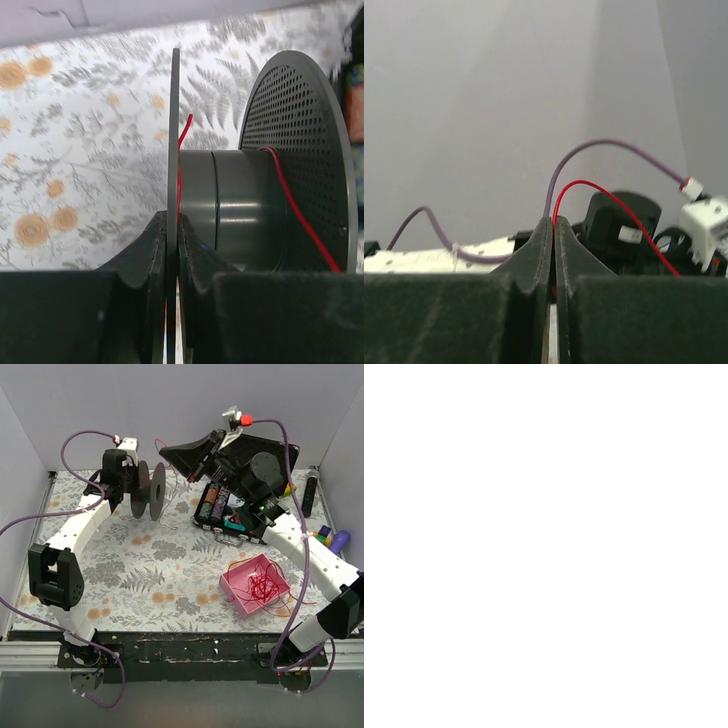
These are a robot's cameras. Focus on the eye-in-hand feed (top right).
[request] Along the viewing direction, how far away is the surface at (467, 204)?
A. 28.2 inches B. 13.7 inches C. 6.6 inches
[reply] A. 28.2 inches
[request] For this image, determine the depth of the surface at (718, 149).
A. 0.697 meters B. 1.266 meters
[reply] A. 0.697 meters
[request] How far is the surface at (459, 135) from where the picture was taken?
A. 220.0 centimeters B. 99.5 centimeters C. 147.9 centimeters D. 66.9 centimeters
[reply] D. 66.9 centimeters
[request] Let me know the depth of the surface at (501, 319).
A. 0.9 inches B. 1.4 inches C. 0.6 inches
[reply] B. 1.4 inches
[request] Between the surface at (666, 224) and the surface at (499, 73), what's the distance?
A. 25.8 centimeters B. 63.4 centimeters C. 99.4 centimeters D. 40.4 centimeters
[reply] B. 63.4 centimeters
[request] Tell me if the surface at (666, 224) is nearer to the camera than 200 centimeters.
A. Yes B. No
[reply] A. Yes
